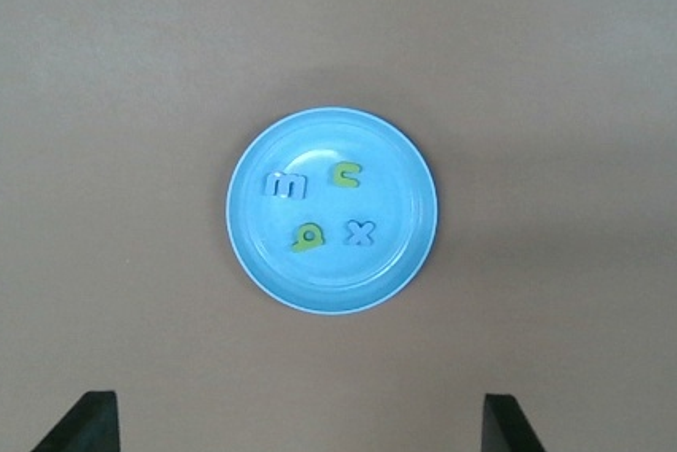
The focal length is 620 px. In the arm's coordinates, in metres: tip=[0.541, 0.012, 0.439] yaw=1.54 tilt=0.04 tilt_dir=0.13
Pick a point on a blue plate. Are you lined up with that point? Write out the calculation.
Blue plate: at (331, 193)
Spot straight below the gripper: (326, 203)
Error right in the picture ~ 0.005 m
Error up in the picture ~ 0.010 m
Picture right, in the arm's axes = (cos(yaw), sin(yaw)) = (cos(1.54), sin(1.54)) = (0.031, 1.000)
Picture up, in the arm's axes = (-sin(yaw), cos(yaw)) = (-1.000, 0.031)
Move = error right * picture right + error up * picture up = 0.005 * (0.031, 1.000) + 0.010 * (-1.000, 0.031) = (-0.010, 0.005) m
Goal = tip + move = (0.541, 0.012) + (-0.010, 0.005) = (0.531, 0.017) m
Length of the move = sqrt((-0.010)**2 + 0.005**2) = 0.011 m
Lined up (within 0.02 m)? 0.011 < 0.02, so yes
